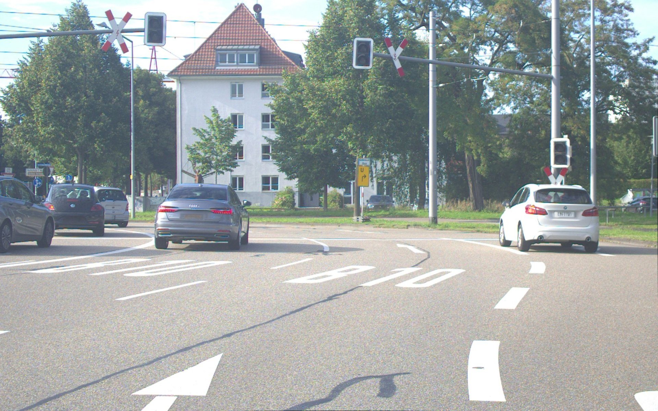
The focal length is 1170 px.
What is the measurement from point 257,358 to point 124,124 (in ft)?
184

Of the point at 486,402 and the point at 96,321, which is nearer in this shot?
the point at 486,402

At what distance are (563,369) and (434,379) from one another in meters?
1.34

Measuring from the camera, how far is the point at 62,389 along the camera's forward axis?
848cm

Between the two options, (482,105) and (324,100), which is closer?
(324,100)

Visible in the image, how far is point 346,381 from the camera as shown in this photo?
891 cm

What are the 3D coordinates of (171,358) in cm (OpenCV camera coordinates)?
(-133, 134, 1005)

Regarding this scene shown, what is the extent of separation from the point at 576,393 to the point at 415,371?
151cm

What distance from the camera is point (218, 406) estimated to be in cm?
798

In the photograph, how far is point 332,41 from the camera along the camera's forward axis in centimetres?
5248

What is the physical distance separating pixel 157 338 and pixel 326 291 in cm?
533

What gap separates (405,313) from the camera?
1370cm

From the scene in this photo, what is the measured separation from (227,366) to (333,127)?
4742 centimetres

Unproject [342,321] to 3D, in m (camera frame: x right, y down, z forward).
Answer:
(0.17, 1.31, 12.87)

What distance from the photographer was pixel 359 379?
9123mm

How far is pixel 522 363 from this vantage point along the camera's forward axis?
32.5ft

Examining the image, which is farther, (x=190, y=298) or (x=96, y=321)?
(x=190, y=298)

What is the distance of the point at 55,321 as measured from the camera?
12396 mm

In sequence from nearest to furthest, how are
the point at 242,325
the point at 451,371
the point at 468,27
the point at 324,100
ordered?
the point at 451,371 < the point at 242,325 < the point at 324,100 < the point at 468,27

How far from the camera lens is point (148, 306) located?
14.0 m

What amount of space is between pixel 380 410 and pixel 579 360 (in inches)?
115

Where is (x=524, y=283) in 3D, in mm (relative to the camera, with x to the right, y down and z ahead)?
(3018, 1246, 17901)

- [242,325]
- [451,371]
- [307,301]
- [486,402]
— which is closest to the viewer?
[486,402]
